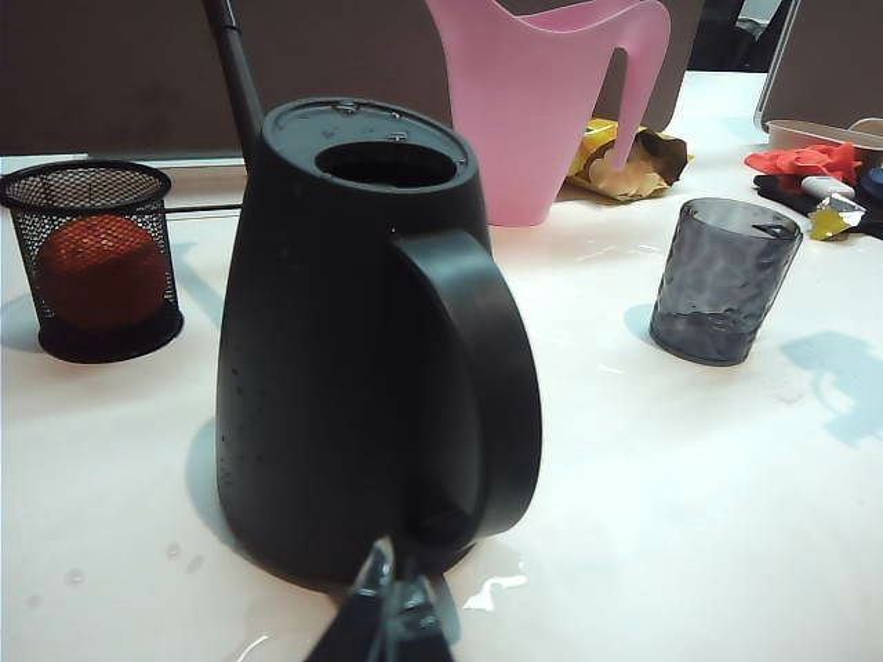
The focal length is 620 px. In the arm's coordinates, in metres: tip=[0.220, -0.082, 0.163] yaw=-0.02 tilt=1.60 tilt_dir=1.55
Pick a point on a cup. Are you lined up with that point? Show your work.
Cup: at (734, 248)
Going straight down, the gripper lands: below the image
Error right in the image ~ 0.188 m
Error up in the image ~ 0.313 m
Image right, in the arm's axes = (cos(yaw), sin(yaw)) = (cos(-0.02), sin(-0.02)) = (1.000, -0.020)
Image up, in the arm's axes = (-sin(yaw), cos(yaw)) = (0.020, 1.000)
Move = error right * image right + error up * image up = 0.188 * (1.000, -0.020) + 0.313 * (0.020, 1.000) = (0.194, 0.309) m
Goal = tip + move = (0.220, -0.082) + (0.194, 0.309) = (0.414, 0.227) m
Length of the move = sqrt(0.194**2 + 0.309**2) = 0.365 m
Lined up (within 0.02 m)? 0.365 >= 0.02, so no
